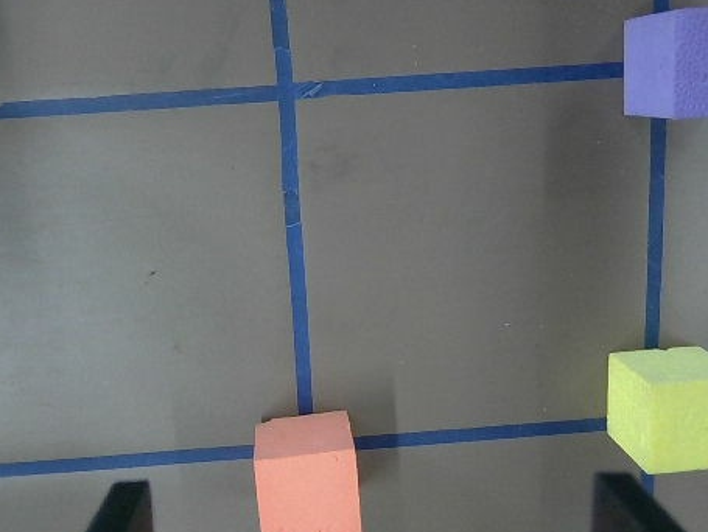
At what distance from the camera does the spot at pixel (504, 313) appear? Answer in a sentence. It's roughly 0.489 metres from the lens.
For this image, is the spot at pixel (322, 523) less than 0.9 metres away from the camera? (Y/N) Y.
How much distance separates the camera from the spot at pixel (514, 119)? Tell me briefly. Maybe 0.460 metres.
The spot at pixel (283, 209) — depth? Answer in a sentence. The depth is 0.459 metres.
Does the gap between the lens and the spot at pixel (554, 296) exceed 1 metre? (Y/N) N.
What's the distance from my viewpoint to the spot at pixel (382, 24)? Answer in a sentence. I'd estimate 0.439 metres.
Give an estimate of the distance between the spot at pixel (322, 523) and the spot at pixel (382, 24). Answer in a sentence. My estimate is 0.306 metres.
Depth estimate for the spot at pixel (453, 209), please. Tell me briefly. Close to 0.470 metres.
